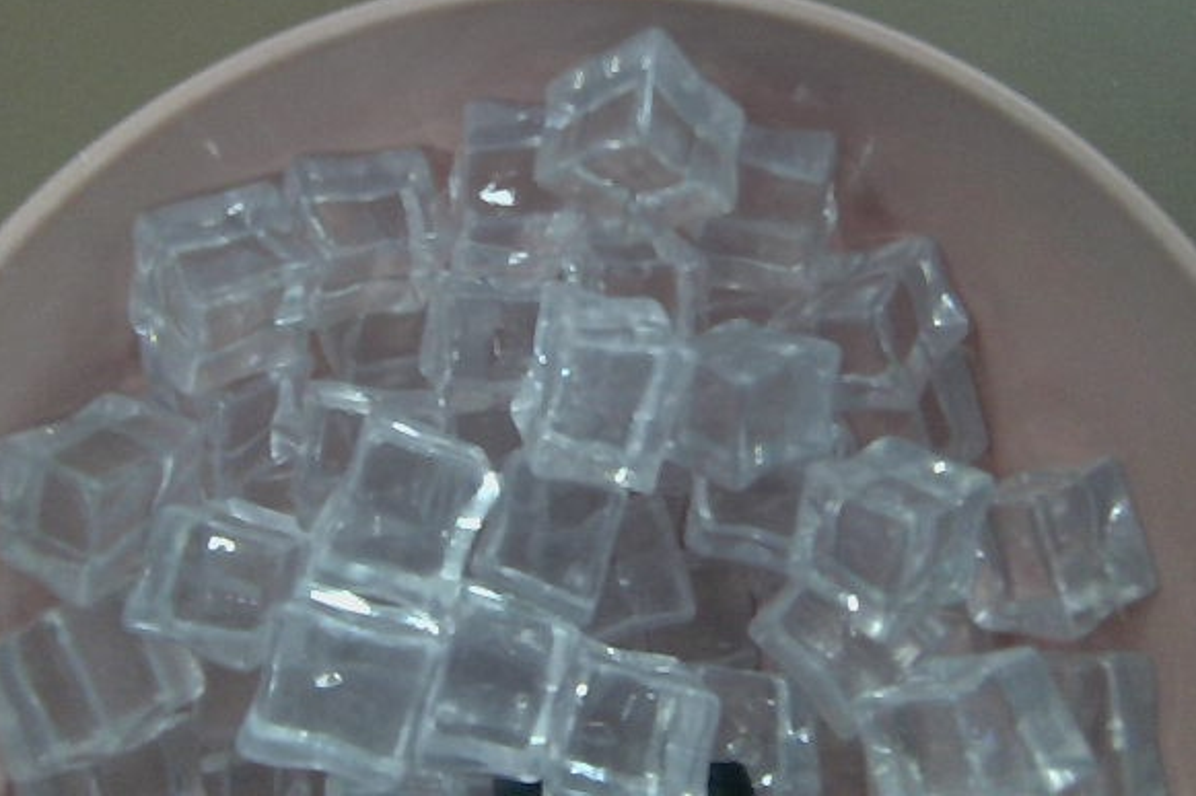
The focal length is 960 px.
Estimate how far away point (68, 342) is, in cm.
13.9
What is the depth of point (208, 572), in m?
0.148
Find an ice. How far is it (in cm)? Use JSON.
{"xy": [85, 478], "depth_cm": 13.9}
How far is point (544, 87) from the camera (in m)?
0.147
